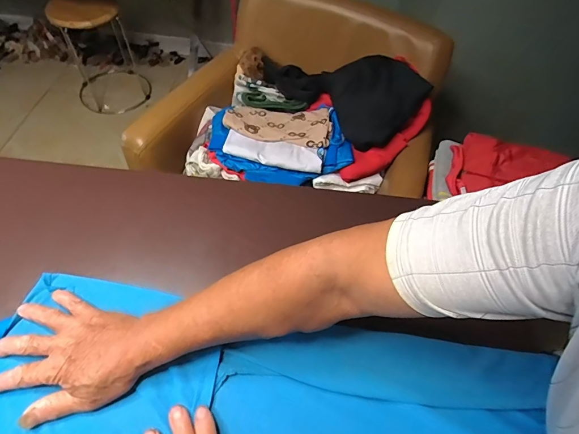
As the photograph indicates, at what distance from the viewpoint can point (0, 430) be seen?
14.72 inches

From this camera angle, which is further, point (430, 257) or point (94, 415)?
point (94, 415)

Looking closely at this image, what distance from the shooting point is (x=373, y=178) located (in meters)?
0.871

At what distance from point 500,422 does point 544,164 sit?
0.495 metres

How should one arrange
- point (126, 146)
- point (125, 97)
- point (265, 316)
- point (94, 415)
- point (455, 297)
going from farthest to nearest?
point (125, 97), point (126, 146), point (94, 415), point (265, 316), point (455, 297)

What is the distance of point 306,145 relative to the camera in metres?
0.841

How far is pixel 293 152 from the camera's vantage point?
0.837 m

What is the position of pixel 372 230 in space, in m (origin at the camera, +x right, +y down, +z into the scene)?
(0.075, 0.013, 0.323)

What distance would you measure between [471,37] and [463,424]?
98.6cm

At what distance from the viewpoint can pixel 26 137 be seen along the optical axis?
1.667m

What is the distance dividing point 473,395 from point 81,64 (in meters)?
2.113

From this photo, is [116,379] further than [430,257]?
Yes

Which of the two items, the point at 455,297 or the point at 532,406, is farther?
the point at 532,406

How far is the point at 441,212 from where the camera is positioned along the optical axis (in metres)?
0.285

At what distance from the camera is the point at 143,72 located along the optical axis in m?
1.892

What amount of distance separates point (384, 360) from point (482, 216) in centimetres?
24.4

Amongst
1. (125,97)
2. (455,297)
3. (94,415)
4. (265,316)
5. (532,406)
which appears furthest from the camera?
(125,97)

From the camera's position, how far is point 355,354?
43.0 cm

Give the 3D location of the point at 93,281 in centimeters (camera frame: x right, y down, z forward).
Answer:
(-26.0, 8.6, 47.4)

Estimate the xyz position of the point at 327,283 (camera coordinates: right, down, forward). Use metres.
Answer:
(0.035, 0.061, 0.329)

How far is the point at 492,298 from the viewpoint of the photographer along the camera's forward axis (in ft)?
0.836

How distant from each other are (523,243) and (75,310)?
18.30 inches

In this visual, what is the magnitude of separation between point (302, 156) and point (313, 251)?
20.61 inches
